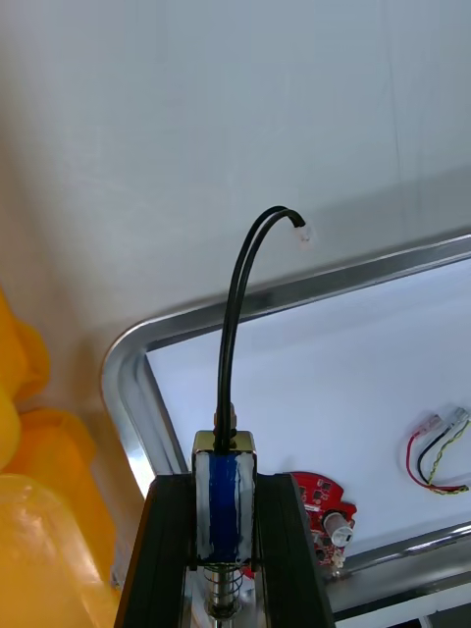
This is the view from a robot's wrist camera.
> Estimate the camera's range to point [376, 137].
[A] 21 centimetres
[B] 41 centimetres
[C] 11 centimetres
[A]
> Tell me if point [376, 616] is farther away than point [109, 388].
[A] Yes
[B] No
[A]
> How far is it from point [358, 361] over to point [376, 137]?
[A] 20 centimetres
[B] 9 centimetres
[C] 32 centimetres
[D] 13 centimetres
[D]
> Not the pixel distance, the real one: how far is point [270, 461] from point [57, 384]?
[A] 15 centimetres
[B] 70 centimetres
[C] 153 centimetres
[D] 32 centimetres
[A]
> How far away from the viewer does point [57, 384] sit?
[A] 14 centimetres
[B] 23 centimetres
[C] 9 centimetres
[B]
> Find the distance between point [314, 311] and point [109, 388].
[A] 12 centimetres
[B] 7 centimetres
[A]
